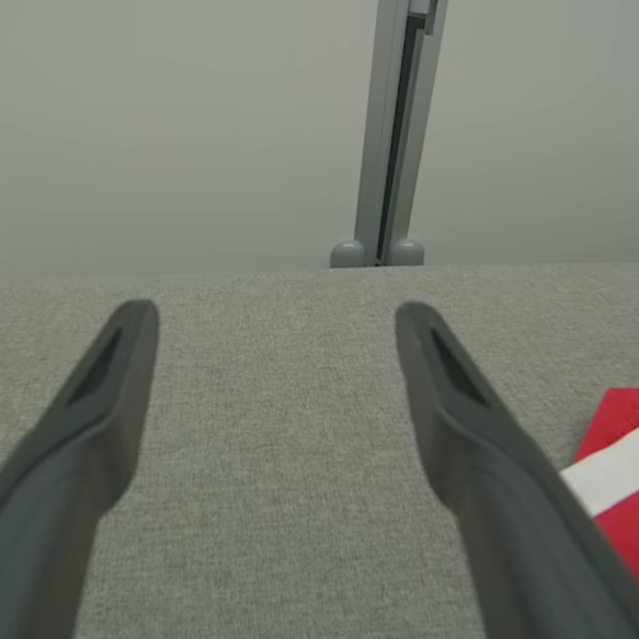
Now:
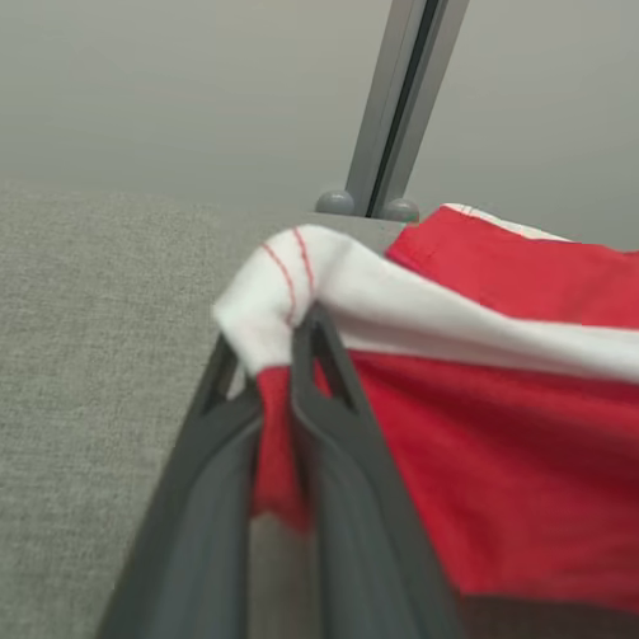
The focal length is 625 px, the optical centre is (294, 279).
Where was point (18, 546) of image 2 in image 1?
[161, 549]
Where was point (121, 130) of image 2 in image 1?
[151, 215]
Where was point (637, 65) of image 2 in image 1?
[595, 92]
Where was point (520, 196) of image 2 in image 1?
[511, 220]
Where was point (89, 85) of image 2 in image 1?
[120, 181]
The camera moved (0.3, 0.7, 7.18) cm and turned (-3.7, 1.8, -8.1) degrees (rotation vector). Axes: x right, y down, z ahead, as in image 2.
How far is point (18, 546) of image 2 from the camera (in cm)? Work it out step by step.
Same point in image 1: (161, 549)
Lens distortion: small
Without the rotation = (161, 549) rotated by (3.7, -1.8, 8.1) degrees = (110, 482)
Disparity in x = 110 - 18 = 92 px
Pixels from centre = 110 - 294 = -184 px
Depth = (focal length * move right - pixels from centre * move ahead) / disparity = (625 * 0.3 - (-184) * 7.18) / 92 = (187.5 - (-1321.12)) / 92 = 1508.62 / 92 = 16.4 cm
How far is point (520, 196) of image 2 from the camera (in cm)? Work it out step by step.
Same point in image 1: (511, 220)
Lens distortion: small
Without the rotation = (511, 220) rotated by (3.7, -1.8, 8.1) degrees = (500, 210)
Disparity in x = 500 - 520 = -20 px
Pixels from centre = 500 - 294 = 206 px
Depth = (focal length * move right - pixels from centre * move ahead) / disparity = (625 * 0.3 - 206 * 7.18) / (-20) = (187.5 - 1479.08) / (-20) = -1291.58 / (-20) = 64.6 cm
